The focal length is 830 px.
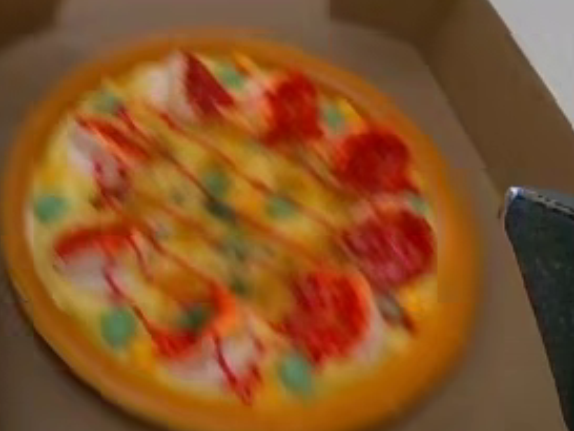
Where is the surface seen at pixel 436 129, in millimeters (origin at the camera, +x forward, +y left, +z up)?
(351, -61, 36)

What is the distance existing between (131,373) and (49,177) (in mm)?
70

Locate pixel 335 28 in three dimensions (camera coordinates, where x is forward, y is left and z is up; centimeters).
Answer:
(36.8, -2.1, 8.3)

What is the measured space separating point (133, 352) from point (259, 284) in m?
0.04

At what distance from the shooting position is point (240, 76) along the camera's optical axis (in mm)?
300

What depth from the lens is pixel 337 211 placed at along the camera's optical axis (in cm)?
28.0

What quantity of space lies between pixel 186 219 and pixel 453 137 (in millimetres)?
135

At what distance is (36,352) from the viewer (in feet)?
0.85

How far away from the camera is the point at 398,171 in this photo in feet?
0.97

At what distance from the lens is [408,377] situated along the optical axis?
0.26m

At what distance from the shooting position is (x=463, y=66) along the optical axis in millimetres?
351

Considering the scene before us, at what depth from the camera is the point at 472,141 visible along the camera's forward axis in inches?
13.80

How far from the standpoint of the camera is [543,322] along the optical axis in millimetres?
104

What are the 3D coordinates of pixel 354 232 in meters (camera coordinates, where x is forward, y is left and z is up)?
(0.277, -0.021, -0.005)

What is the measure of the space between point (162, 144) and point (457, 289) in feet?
0.35

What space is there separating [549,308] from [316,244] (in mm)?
171

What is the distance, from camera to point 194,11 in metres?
0.35

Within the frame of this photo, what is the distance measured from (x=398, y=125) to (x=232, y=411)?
12.4 cm

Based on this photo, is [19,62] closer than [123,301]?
No
